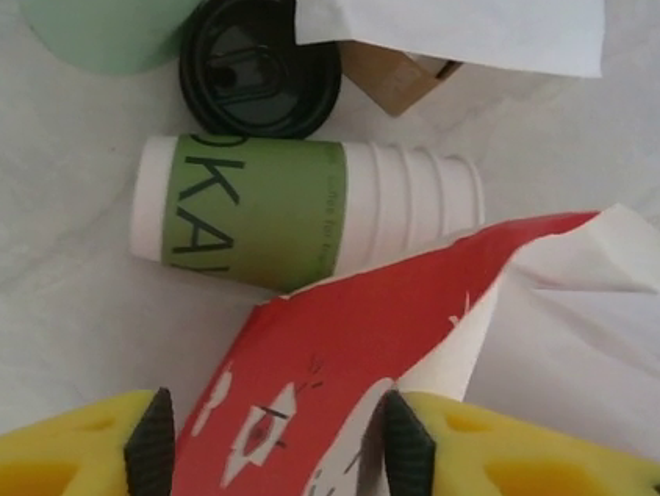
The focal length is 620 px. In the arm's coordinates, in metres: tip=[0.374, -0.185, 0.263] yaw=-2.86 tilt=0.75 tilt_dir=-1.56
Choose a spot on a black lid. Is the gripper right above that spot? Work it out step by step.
Black lid: pixel (251, 83)
Going straight down, the gripper lands at: (164, 378)
Gap right in the image ≈ 0.039 m
Gap up in the image ≈ 0.159 m
Image right, in the arm's axes = (cos(yaw), sin(yaw)) = (cos(-2.86), sin(-2.86)) = (-0.961, -0.278)
Image up, in the arm's axes = (-sin(yaw), cos(yaw)) = (0.278, -0.961)
Move = gap right * image right + gap up * image up = 0.039 * (-0.961, -0.278) + 0.159 * (0.278, -0.961) = (0.007, -0.164) m
Target = tip + move = (0.374, -0.185) + (0.007, -0.164) = (0.381, -0.349) m
Distance to move = sqrt(0.007^2 + (-0.164)^2) = 0.164 m
Lined up (within 0.02 m)? 0.164 >= 0.02, so no
